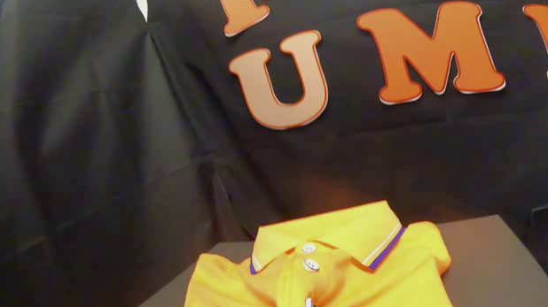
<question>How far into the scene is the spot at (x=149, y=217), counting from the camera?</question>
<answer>Approximately 77.0 cm</answer>
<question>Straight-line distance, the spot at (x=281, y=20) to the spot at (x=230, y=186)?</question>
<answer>Approximately 66.7 cm</answer>
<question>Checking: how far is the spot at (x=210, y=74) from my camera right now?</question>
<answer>Approximately 97.2 cm</answer>
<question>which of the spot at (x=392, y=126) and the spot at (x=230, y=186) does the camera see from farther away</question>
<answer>The spot at (x=230, y=186)</answer>
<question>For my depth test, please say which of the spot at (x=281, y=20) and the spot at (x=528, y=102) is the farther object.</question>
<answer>The spot at (x=281, y=20)</answer>
